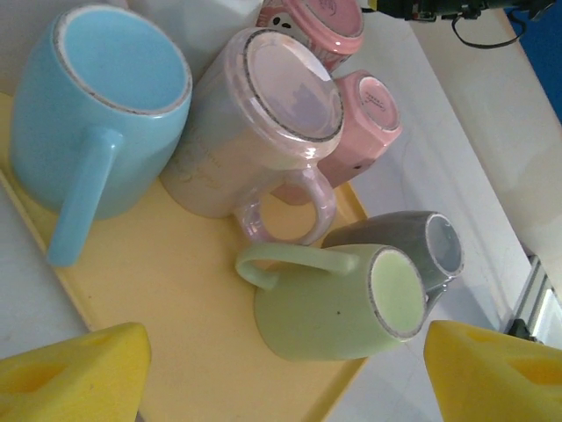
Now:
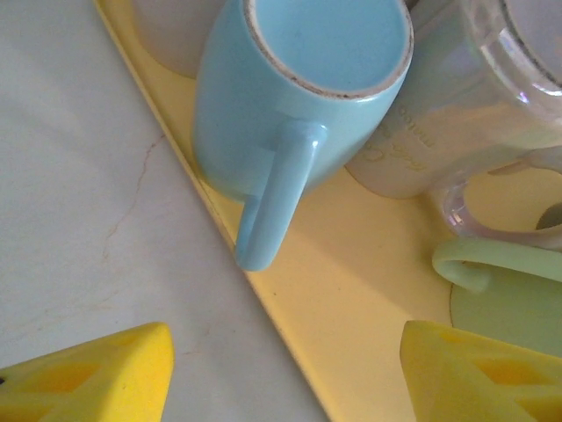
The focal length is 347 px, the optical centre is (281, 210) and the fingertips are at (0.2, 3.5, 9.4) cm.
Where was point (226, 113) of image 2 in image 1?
[39, 120]
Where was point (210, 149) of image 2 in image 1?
[26, 155]
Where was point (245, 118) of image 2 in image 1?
[54, 123]
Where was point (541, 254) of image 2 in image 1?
[303, 249]
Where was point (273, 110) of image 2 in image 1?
[76, 117]
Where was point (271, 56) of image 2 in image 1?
[75, 76]
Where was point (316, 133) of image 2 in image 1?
[113, 138]
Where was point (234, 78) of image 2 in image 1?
[45, 90]
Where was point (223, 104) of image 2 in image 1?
[35, 111]
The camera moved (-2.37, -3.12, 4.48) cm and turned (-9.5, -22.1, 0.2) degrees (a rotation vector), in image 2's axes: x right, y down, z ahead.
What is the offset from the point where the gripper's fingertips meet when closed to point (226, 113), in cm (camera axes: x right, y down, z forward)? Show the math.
Match in image 1: (39, 120)
Lens distortion: small
With the camera's turn undone = (39, 120) rotated by (9.5, 22.1, -0.2) degrees = (195, 76)
Shift in y = 76 − 113 = -37 px
Pixels from centre = 76 − 210 = -134 px
Depth = (focal length × move down − pixels from centre × move ahead) / shift = (347 × (-3.12) − (-134) × 4.48) / (-37) = (-1082.64 − (-600.32)) / (-37) = -482.32 / (-37) = 13.0 cm
Right of the camera = (x − centre x) × depth / focal length = (226 − 281) × 13.0 / 347 = -2.1 cm
Down from the camera = (y − centre y) × depth / focal length = (113 − 210) × 13.0 / 347 = -3.6 cm
From the fingertips = (right, down, depth) − fingertips = (-2.1, -3.6, 13.0) − (0.2, 3.5, 9.4) = (-2.3, -7.1, 3.6) cm
Would closing now pinch that exact spot? no
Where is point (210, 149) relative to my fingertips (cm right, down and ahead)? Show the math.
Match in image 1: (26, 155)
Lens distortion: small
With the camera's turn undone = (26, 155) rotated by (9.5, 22.1, -0.2) degrees = (188, 109)
Shift in y = 109 − 149 = -40 px
Pixels from centre = 109 − 210 = -101 px
Depth = (focal length × move down − pixels from centre × move ahead) / shift = (347 × (-3.12) − (-101) × 4.48) / (-40) = (-1082.64 − (-452.48)) / (-40) = -630.16 / (-40) = 15.8 cm
Right of the camera = (x − centre x) × depth / focal length = (210 − 281) × 15.8 / 347 = -3.2 cm
Down from the camera = (y − centre y) × depth / focal length = (149 − 210) × 15.8 / 347 = -2.8 cm
From the fingertips = (right, down, depth) − fingertips = (-3.2, -2.8, 15.8) − (0.2, 3.5, 9.4) = (-3.4, -6.3, 6.4) cm
Would closing now pinch that exact spot? no
